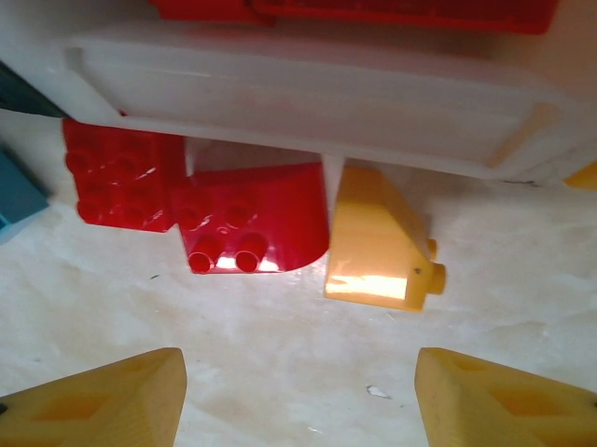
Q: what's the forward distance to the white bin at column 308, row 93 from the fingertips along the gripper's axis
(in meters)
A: approx. 0.010 m
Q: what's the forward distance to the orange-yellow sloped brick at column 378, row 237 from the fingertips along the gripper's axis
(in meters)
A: approx. 0.017 m
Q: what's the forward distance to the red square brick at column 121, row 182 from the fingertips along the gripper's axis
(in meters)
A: approx. 0.043 m
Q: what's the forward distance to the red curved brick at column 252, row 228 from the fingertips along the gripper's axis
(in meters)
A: approx. 0.037 m
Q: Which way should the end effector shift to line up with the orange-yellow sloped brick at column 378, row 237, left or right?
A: right
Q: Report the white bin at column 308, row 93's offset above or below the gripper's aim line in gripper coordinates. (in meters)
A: up 0.065 m
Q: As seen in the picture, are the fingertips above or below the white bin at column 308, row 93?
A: below
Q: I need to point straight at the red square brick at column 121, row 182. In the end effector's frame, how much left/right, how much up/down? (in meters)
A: left 0.057 m, up 0.035 m
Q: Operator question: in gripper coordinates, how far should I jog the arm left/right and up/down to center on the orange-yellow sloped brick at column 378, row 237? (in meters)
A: right 0.020 m, up 0.028 m
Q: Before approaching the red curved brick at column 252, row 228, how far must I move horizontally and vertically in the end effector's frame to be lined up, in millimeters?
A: left 15 mm, up 21 mm
